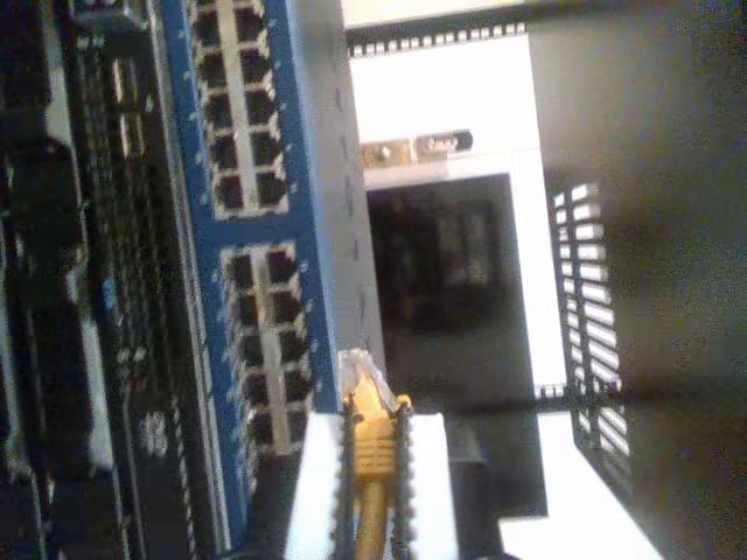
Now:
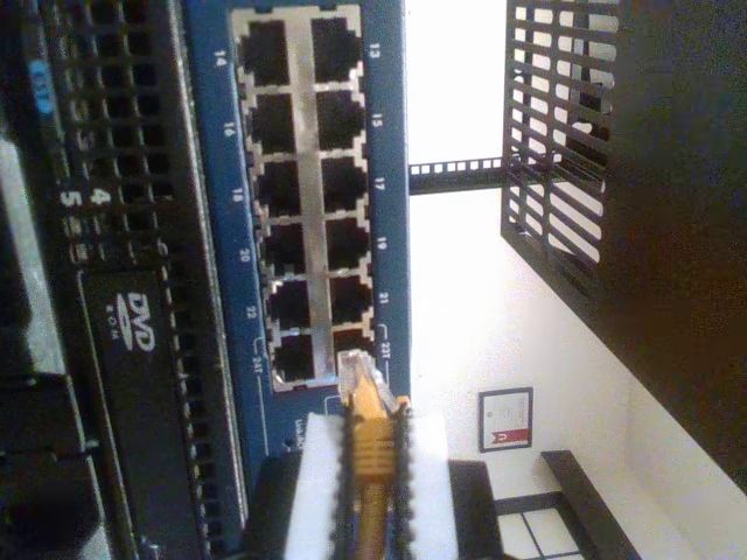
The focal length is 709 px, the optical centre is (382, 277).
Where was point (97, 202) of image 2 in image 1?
[136, 360]
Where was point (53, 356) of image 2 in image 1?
[105, 455]
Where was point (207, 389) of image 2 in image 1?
[199, 482]
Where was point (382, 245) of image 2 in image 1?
[318, 384]
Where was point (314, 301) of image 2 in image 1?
[275, 425]
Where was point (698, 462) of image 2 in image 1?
out of view
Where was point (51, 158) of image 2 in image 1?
[114, 331]
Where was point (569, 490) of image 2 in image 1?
out of view
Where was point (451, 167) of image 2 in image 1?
[552, 396]
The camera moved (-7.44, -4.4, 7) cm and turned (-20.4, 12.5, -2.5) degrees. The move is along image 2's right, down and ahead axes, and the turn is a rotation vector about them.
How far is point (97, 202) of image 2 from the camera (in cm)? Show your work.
Same point in image 1: (136, 360)
Lens distortion: small
With the camera's turn undone = (136, 360) rotated by (20.4, -12.5, 2.5) degrees = (-64, 81)
Parallax in x = -64 - 97 = -161 px
Pixels from centre = -64 - 382 = -446 px
Depth = (focal length · move right - pixels from centre · move ahead) / parallax = (709 · (-7.44) - (-446) · 7) / (-161) = (-5274.96 - (-3122)) / (-161) = -2152.96 / (-161) = 13.4 cm
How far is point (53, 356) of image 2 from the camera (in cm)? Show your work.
Same point in image 1: (105, 455)
Lens distortion: small
With the camera's turn undone = (105, 455) rotated by (20.4, -12.5, 2.5) degrees = (-88, 186)
Parallax in y = 186 - 356 = -170 px
Pixels from centre = 186 - 277 = -91 px
Depth = (focal length · move down - pixels from centre · move ahead) / parallax = (709 · (-4.4) - (-91) · 7) / (-170) = (-3119.6 - (-637)) / (-170) = -2482.6 / (-170) = 14.6 cm
